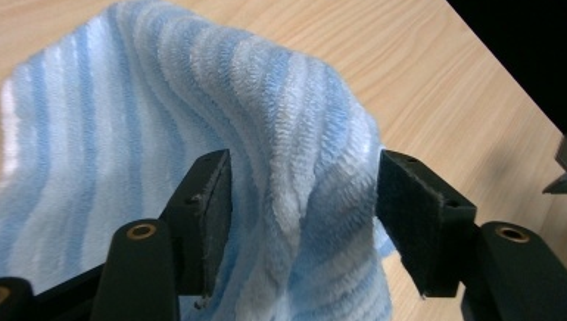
For this image, determine the depth of the spot at (252, 270). Give it in centimeters.
Answer:
8.4
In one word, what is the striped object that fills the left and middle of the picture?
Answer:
Towel
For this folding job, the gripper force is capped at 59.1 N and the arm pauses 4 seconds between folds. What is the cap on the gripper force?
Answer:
The gripper force is capped at 59.1 N.
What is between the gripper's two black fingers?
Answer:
A blue and white striped towel
Given the spot at (31, 256) and the spot at (19, 50), return the one farther from the camera.
Answer:
spot at (19, 50)
Depth reading at the towel seen at (148, 89)? Give it in centimeters.
Answer:
16.0
How far from the camera would you say the spot at (206, 168) is? Give it in centimeters.
Answer:
8.9
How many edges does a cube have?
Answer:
Twelve edges
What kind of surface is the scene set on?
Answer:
A light wooden tabletop
